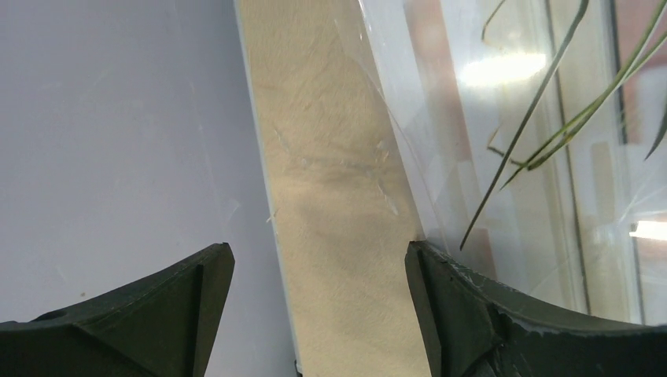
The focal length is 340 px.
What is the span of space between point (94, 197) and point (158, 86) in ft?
0.22

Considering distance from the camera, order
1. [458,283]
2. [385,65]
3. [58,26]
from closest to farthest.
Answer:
1. [458,283]
2. [385,65]
3. [58,26]

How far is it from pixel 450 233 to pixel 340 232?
5.8cm

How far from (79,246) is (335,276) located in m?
0.13

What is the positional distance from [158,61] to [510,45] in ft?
0.57

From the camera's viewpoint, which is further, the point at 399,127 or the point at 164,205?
the point at 164,205

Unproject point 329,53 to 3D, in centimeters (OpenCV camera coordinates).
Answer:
(-0.4, -5.8, 14.0)

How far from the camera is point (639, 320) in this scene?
108mm

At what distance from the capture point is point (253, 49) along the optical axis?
16.4cm

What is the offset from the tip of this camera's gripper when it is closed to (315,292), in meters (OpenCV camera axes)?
(-0.007, 0.036, 0.057)

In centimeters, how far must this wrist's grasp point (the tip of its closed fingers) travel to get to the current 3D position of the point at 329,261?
4.1

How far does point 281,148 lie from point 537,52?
120 mm

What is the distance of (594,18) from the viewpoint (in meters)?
0.09

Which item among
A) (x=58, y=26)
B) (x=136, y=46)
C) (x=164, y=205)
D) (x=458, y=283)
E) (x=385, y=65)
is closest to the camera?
(x=458, y=283)

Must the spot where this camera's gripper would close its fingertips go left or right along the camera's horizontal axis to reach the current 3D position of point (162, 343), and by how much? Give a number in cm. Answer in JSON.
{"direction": "left", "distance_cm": 3.9}

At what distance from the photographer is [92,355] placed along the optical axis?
6.4 centimetres

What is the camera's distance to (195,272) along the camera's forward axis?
11.0 centimetres

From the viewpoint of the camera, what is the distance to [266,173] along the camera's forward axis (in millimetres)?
196

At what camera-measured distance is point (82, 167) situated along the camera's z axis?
0.536 ft

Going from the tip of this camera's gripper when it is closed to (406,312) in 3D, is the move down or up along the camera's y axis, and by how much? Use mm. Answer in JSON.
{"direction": "down", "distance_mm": 35}

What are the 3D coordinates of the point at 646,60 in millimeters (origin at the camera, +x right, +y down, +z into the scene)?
(79, -34, 86)

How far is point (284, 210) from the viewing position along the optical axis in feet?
0.64

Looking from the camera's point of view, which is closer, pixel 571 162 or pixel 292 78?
pixel 571 162

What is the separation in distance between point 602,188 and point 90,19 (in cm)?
21.8

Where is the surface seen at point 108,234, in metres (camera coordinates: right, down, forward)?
(-0.123, 0.023, 0.178)

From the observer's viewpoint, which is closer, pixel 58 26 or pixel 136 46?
pixel 58 26

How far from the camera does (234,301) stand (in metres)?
0.26
